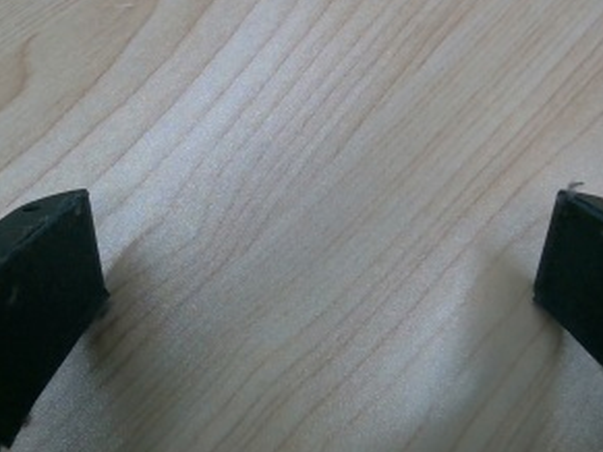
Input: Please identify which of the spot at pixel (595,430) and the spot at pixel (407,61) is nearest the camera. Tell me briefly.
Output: The spot at pixel (595,430), it seems.
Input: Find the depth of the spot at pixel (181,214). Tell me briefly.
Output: Around 10.7 centimeters.
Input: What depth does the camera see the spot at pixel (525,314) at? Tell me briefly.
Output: Estimated at 10.1 centimeters.
